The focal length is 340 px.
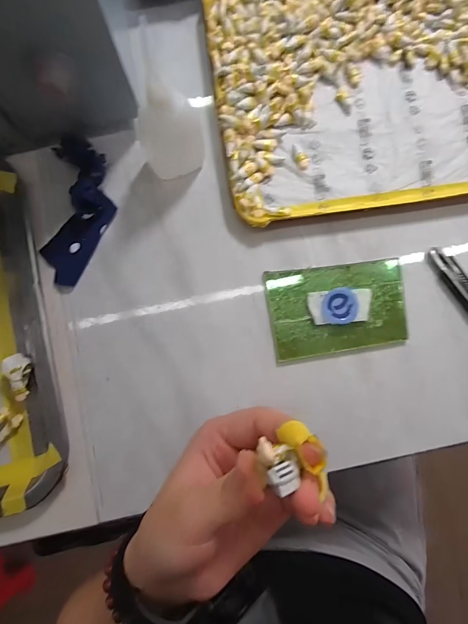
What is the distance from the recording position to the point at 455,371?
0.259m

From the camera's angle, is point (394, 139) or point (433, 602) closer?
point (394, 139)

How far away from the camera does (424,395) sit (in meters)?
0.256

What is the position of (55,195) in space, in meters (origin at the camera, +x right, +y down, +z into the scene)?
(-0.144, -0.093, 0.271)

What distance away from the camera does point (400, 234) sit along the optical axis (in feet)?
0.870

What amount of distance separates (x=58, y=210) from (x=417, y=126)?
29.5 centimetres

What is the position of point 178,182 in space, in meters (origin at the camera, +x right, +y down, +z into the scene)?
(-0.044, -0.103, 0.268)

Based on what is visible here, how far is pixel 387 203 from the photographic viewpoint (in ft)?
0.871

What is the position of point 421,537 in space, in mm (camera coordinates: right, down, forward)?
(229, 275, 411)

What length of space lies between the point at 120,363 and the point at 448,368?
0.251m

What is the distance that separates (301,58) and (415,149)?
0.114 m

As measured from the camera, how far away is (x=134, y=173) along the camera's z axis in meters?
0.271

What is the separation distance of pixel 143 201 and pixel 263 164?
9.8cm

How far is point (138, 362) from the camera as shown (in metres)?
0.255

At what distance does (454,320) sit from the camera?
10.25 inches

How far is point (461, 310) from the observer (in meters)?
0.260

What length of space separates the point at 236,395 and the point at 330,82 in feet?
0.856

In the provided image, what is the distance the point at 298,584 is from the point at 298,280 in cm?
30.7

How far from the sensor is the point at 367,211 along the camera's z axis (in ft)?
0.873

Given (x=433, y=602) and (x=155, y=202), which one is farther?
(x=433, y=602)
